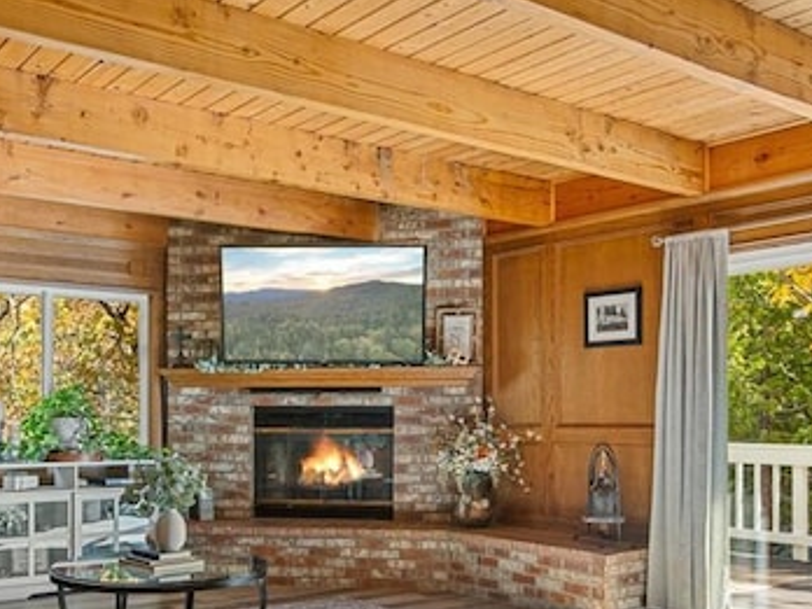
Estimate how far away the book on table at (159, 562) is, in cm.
396.7
